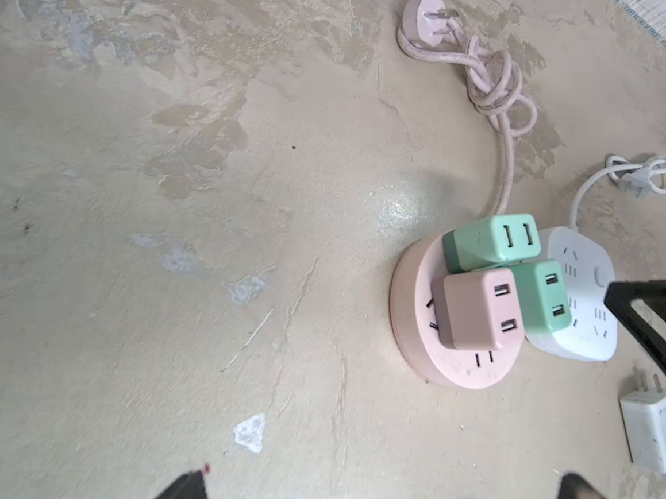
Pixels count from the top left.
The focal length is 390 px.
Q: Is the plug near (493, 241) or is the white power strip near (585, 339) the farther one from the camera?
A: the white power strip
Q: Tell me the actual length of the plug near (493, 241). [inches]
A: approximately 2.3 in
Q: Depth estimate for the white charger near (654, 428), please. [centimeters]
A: approximately 34.7 cm
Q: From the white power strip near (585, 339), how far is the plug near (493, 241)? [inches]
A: approximately 6.4 in
